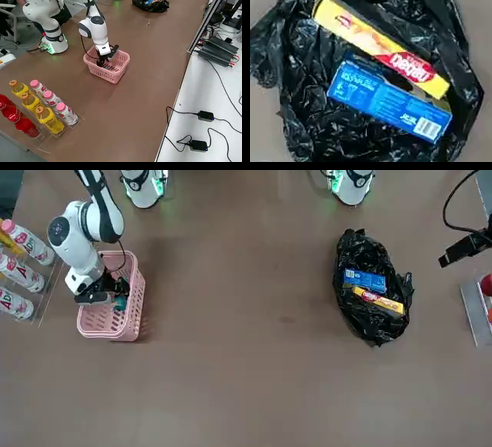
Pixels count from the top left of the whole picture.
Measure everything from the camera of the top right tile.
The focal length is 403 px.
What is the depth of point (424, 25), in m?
0.522
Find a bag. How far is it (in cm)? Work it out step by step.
Pixel: (357, 144)
Edges: (287, 146), (456, 4)
Size in pixels = √((456 − 287)² + (146 − 4)²) = 221 px
Physical size ≈ 33.1 cm
Depth = focal length × physical size / size in pixels = 403 × 33.1 / 221 = 60.4 cm
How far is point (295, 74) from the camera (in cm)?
60.4
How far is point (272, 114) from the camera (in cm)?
63.1
